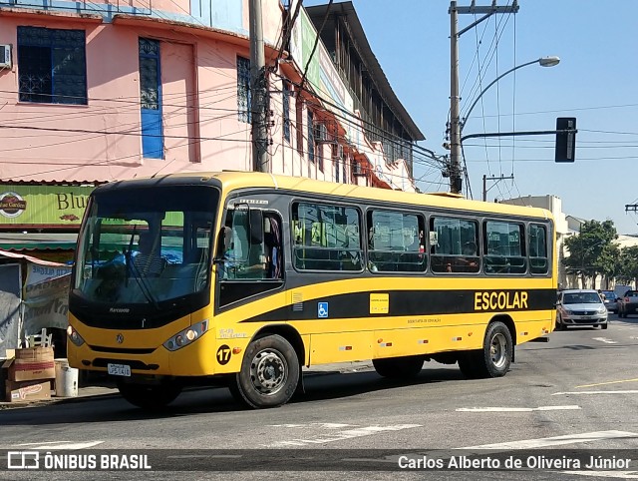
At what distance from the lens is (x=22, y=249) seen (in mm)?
19703

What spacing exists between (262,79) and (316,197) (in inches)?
200

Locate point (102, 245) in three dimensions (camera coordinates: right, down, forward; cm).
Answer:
(-291, 7, 1219)

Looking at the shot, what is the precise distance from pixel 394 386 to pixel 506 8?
20840 millimetres

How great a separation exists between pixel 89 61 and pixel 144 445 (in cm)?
1500

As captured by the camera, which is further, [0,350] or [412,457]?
[0,350]

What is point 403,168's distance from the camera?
5538 cm

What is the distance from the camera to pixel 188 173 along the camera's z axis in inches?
484

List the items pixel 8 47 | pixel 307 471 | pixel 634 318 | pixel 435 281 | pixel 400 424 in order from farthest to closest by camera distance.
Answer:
pixel 634 318 > pixel 8 47 > pixel 435 281 > pixel 400 424 > pixel 307 471

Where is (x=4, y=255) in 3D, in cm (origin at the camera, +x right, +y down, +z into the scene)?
(-570, 28, 1645)

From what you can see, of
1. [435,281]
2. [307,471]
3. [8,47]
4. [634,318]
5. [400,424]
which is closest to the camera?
[307,471]

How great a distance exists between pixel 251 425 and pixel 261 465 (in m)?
2.56

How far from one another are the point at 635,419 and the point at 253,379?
475 centimetres

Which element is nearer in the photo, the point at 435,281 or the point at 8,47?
the point at 435,281

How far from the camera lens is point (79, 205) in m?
21.4

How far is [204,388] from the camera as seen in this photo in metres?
16.9

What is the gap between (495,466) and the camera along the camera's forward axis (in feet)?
24.7

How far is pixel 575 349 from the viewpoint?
941 inches

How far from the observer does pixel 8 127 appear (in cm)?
2134

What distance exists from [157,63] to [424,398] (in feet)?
41.9

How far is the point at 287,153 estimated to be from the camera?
26.9 meters

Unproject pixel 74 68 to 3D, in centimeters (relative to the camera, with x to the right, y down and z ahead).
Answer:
(-588, -413, 2181)

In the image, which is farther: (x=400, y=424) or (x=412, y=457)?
(x=400, y=424)
